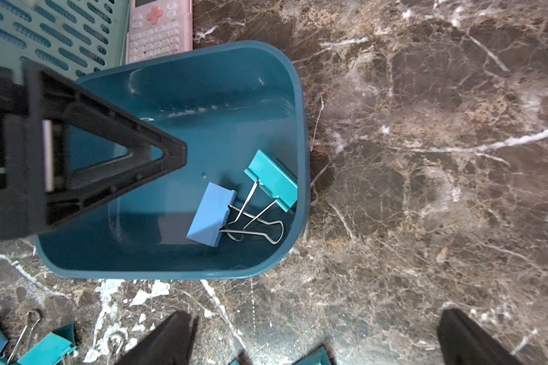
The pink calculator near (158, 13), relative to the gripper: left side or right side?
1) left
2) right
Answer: 1
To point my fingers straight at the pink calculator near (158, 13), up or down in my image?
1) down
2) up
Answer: 2
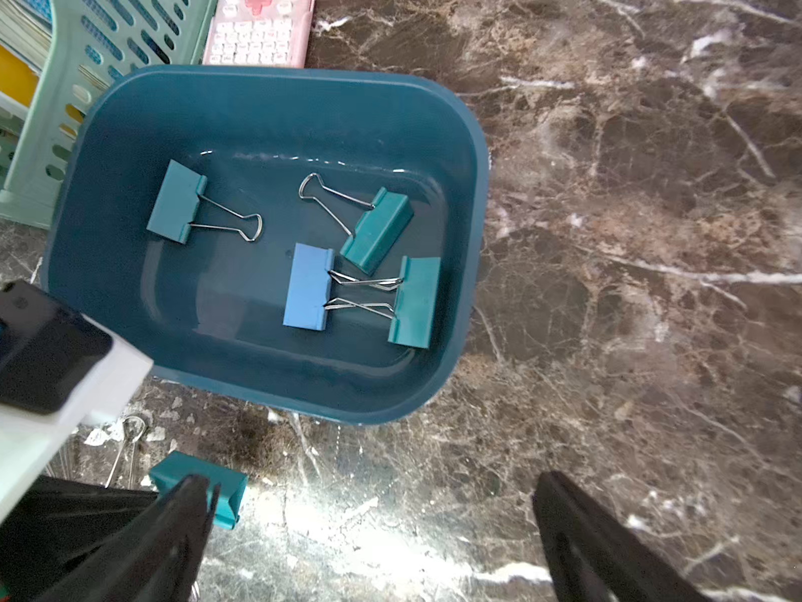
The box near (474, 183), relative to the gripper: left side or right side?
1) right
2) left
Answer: 1
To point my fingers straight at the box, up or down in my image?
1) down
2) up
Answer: 2
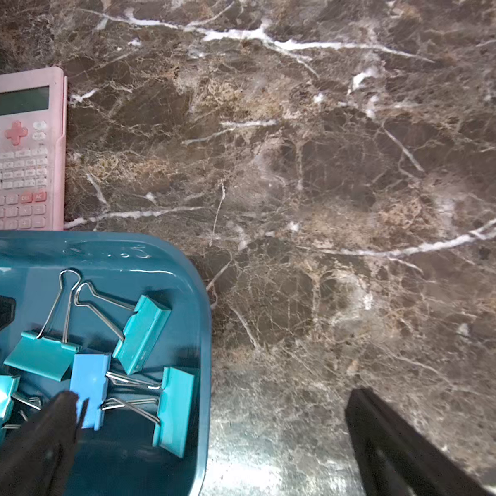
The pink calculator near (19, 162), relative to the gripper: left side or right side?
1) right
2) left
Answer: 2
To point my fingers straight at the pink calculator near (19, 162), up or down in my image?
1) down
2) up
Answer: 2
